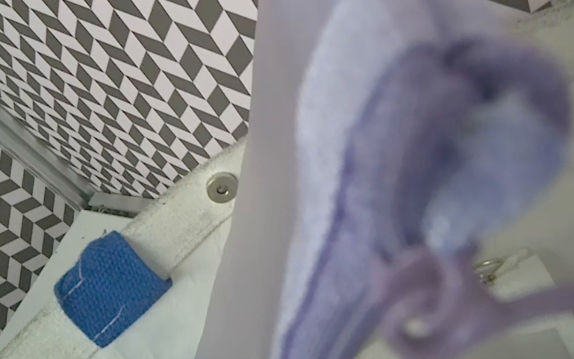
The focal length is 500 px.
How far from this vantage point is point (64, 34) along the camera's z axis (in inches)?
15.77

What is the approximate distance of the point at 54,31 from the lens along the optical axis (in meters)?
0.402

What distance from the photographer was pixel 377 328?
7.3 centimetres

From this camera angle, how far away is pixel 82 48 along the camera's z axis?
0.406 m

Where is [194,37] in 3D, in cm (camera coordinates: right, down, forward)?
(-6.4, -9.2, 33.3)

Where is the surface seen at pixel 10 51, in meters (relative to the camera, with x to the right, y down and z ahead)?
(-0.276, -0.120, 0.464)

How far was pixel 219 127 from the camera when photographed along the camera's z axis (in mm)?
412

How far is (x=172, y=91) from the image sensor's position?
0.402 m

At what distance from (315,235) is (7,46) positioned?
49.8cm

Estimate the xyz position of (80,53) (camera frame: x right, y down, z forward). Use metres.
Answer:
(-0.181, -0.103, 0.413)

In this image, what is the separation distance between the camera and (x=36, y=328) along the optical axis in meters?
0.206

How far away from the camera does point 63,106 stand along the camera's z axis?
1.680 ft

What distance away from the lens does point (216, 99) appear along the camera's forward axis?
1.255 feet

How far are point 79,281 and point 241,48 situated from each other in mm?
176
